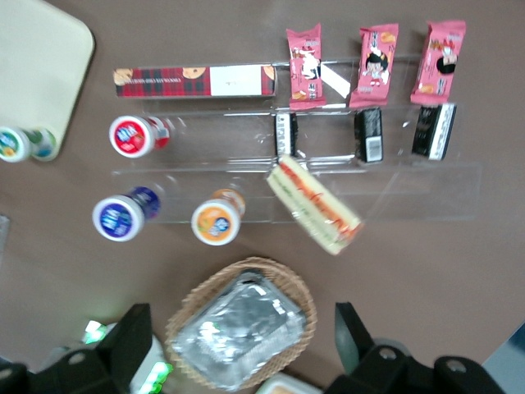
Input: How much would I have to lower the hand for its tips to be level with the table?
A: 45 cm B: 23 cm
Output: A
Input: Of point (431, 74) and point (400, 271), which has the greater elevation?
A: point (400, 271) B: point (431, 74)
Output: B
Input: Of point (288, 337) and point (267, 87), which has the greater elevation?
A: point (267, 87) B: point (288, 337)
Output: A
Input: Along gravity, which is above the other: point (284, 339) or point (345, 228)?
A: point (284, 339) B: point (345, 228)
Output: B
